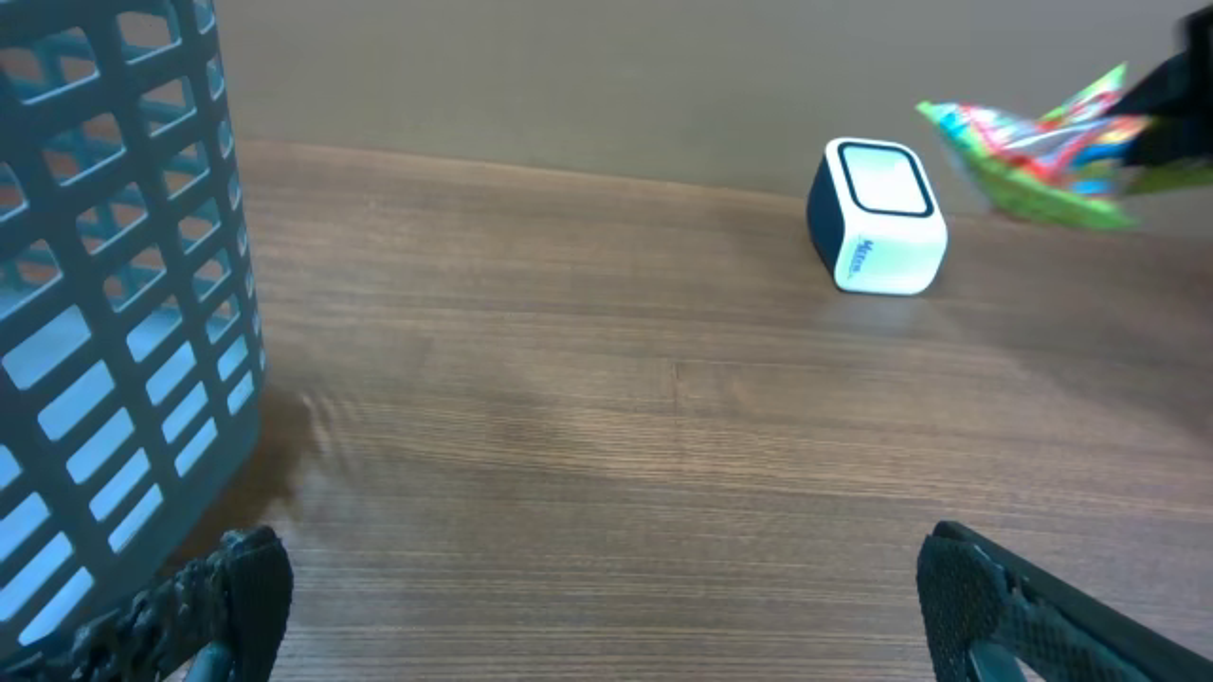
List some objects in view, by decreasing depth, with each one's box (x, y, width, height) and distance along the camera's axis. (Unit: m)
1. white bluetooth speaker: [807, 138, 141, 158]; 0.483 m
2. gray plastic basket: [0, 0, 265, 655]; 0.210 m

